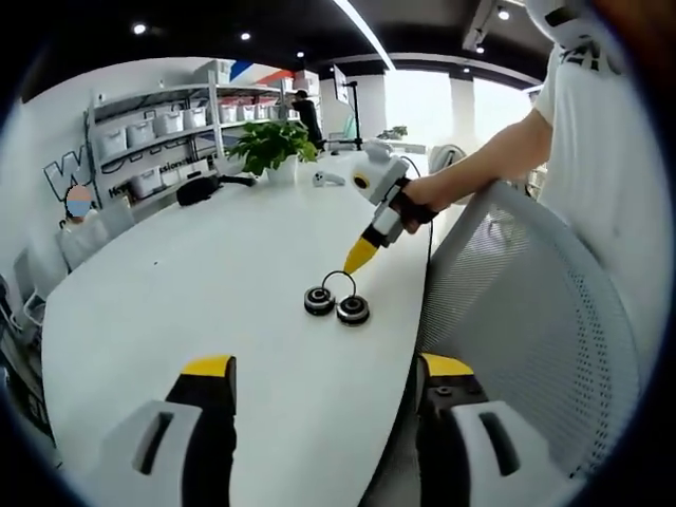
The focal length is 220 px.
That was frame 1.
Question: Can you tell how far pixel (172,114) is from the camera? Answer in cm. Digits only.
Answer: 141.6

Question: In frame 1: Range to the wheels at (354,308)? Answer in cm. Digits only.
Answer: 27.4

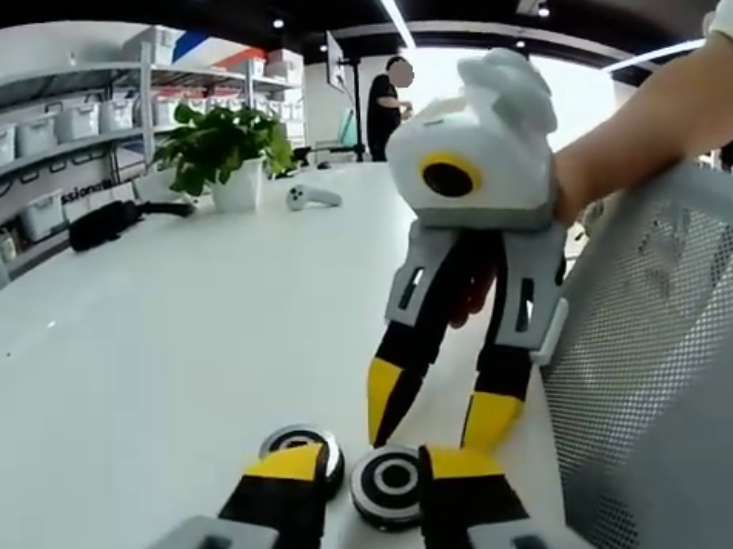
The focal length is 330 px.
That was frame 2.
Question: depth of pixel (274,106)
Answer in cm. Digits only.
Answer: 369.7

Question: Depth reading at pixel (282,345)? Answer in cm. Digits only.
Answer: 25.6

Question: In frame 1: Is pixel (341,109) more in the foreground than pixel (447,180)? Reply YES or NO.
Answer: NO.

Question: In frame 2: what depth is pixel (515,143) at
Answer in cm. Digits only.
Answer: 11.5

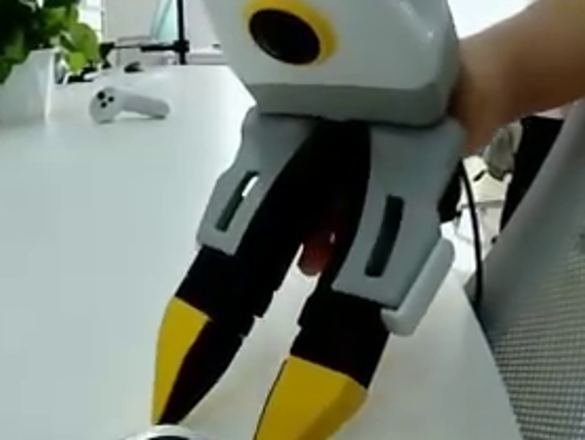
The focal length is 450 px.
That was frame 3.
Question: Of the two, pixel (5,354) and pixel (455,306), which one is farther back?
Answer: pixel (455,306)

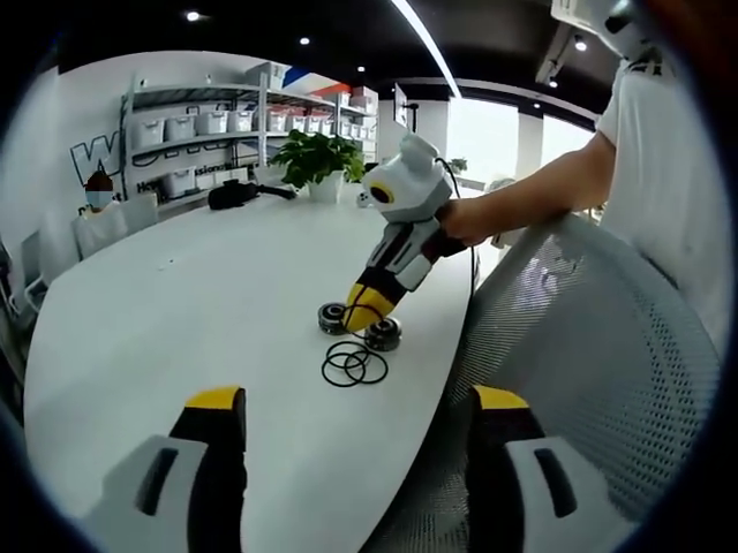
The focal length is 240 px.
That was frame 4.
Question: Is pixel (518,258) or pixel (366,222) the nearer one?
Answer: pixel (518,258)

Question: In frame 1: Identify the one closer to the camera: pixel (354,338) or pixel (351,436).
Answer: pixel (351,436)

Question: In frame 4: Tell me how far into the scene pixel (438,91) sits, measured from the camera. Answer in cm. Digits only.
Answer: 419.3

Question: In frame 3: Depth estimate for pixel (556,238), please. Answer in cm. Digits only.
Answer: 23.4

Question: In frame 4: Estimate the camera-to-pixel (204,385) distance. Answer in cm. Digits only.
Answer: 19.4

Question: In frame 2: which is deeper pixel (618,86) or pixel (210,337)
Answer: pixel (618,86)

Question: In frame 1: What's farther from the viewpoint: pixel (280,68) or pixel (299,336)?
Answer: pixel (280,68)

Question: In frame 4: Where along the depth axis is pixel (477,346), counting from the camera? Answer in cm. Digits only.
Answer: 29.4

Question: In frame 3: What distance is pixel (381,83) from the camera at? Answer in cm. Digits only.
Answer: 12.7

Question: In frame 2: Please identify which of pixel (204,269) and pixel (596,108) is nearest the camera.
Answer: pixel (204,269)

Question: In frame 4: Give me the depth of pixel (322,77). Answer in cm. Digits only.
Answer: 319.5

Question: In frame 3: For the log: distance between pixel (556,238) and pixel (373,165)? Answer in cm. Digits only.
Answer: 16.4

